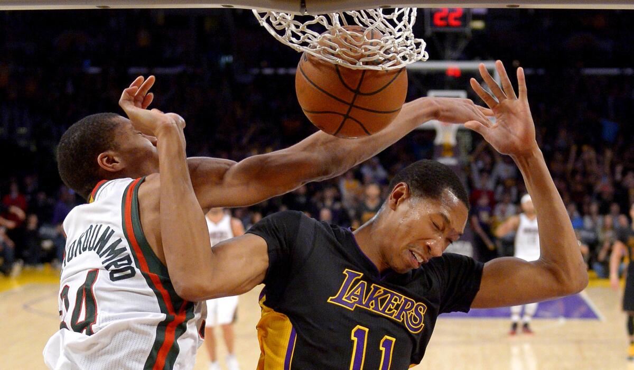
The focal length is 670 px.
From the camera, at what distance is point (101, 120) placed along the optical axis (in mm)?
2303

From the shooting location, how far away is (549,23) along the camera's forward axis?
689 inches

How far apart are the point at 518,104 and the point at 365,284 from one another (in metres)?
0.79

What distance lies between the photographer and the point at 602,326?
8.88 meters

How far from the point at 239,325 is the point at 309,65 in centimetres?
707

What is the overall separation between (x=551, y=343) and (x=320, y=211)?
17.9ft

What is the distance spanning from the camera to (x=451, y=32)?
32.0 ft

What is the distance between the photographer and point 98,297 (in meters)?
2.00

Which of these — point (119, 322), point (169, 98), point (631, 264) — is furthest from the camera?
point (169, 98)

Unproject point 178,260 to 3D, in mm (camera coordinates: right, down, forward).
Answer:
(-380, 207, 1842)

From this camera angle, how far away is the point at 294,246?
6.78 ft

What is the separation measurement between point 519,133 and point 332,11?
0.89m

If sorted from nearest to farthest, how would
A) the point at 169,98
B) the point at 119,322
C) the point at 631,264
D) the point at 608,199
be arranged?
the point at 119,322
the point at 631,264
the point at 608,199
the point at 169,98

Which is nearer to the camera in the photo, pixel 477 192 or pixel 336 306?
pixel 336 306

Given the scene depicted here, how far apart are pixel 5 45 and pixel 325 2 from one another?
58.0 ft

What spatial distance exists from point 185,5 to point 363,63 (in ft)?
2.29

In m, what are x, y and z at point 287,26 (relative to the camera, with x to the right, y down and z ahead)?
(-0.10, -0.51, 2.16)

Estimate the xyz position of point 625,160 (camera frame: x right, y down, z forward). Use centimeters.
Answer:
(678, -54, 1473)

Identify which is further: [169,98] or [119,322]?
[169,98]

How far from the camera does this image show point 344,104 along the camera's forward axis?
2.21 meters

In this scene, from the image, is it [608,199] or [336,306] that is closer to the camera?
[336,306]

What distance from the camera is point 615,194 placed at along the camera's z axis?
43.9 ft

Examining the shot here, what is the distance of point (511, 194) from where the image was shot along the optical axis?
1338 cm
